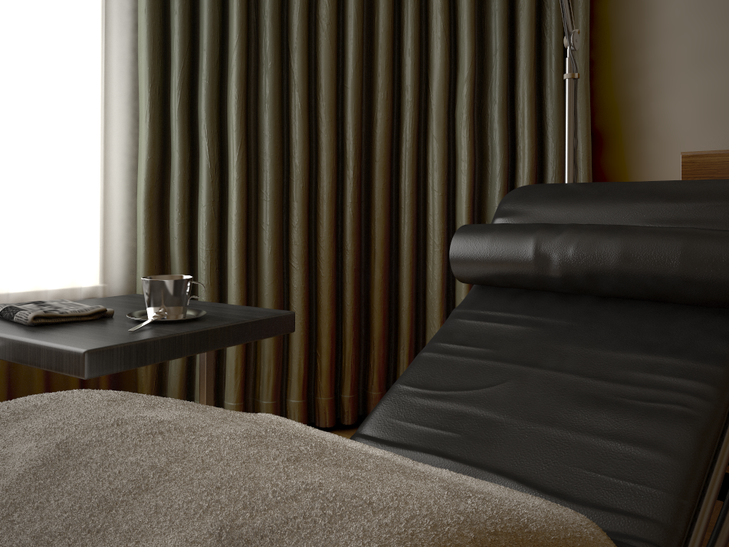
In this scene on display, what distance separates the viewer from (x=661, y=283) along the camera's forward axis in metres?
1.17

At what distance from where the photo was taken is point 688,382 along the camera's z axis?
1071 millimetres

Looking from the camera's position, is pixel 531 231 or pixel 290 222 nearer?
pixel 531 231

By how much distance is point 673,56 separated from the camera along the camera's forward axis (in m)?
2.24

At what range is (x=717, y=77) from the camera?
7.08ft

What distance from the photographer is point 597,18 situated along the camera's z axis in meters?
2.40

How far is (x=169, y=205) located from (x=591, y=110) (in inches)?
60.5

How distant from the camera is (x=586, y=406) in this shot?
3.63ft

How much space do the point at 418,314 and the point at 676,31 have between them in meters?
1.30

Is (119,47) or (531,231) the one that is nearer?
(531,231)

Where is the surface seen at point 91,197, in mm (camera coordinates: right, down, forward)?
(-886, -246, 2172)

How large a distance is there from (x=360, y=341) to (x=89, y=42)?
1334 millimetres

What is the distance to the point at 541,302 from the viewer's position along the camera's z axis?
138 cm

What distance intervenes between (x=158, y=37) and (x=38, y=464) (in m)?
1.83

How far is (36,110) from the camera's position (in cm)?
198

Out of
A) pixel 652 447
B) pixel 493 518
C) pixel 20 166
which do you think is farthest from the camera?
pixel 20 166

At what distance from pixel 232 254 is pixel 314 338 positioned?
40cm

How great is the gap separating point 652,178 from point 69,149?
6.33 feet

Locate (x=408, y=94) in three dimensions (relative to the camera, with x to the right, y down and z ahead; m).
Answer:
(0.15, -0.60, 2.24)

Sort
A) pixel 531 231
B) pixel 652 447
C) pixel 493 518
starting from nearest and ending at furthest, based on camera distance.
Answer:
pixel 493 518
pixel 652 447
pixel 531 231

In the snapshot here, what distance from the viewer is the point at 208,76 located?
2.13m

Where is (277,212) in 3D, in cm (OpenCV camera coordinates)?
(-28, -20, 218)

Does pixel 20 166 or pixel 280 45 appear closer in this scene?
pixel 20 166
